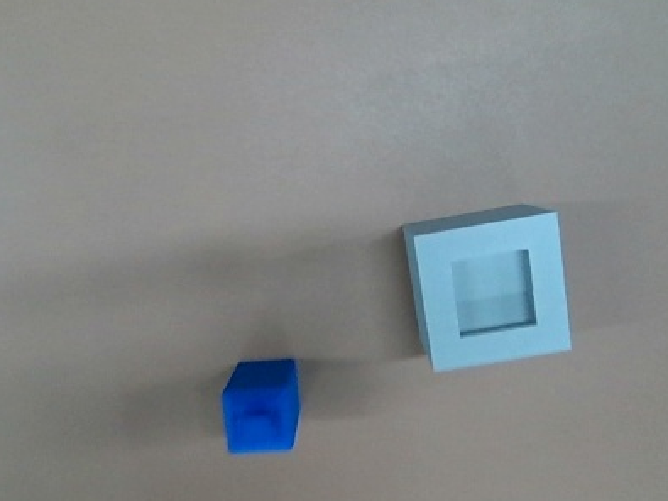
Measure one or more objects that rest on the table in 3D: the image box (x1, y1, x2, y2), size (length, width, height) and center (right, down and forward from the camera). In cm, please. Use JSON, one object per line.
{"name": "blue cube", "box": [222, 359, 301, 454], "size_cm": [5.1, 4.8, 7.9], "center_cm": [-4.8, 10.7, 46.5]}

